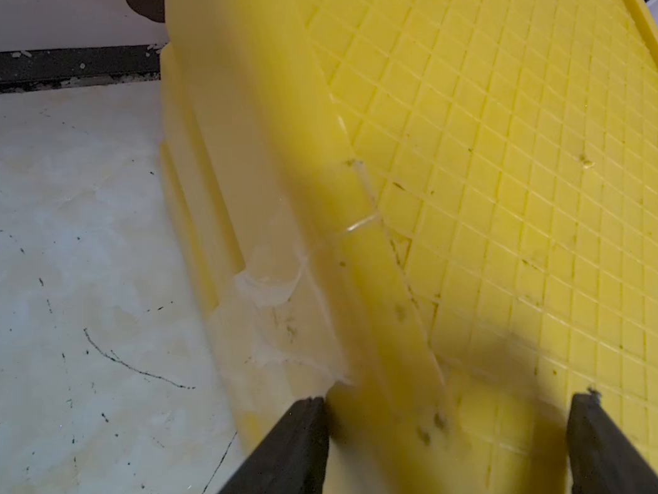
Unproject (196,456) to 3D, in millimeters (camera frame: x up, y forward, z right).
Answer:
(-104, 272, -66)

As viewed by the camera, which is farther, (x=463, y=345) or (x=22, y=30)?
(x=22, y=30)

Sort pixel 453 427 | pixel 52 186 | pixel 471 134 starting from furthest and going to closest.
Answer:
pixel 52 186
pixel 471 134
pixel 453 427

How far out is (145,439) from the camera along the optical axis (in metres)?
0.267

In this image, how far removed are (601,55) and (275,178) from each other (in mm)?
132

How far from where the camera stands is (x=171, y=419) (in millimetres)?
272

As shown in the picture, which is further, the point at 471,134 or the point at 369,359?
the point at 471,134

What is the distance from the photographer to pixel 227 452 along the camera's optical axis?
275 mm

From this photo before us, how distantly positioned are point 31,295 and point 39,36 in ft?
0.501

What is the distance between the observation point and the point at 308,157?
0.257 feet

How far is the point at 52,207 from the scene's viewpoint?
0.278 m

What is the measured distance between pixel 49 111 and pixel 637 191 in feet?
1.036

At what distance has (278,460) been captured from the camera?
0.272 ft

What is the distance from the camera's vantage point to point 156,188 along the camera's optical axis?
29.4cm

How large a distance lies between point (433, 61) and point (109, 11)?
0.913 feet

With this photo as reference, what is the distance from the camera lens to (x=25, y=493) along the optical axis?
0.825ft

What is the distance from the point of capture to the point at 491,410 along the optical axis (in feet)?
0.270

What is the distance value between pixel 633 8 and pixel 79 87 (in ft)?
1.046

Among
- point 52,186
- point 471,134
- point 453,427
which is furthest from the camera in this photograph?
point 52,186

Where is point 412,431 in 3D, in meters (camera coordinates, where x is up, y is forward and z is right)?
(-0.028, 0.073, 0.014)

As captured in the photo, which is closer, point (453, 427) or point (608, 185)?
point (453, 427)

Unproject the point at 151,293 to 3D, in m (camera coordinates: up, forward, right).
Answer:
(-0.022, 0.282, -0.097)

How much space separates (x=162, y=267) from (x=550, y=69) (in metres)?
0.242
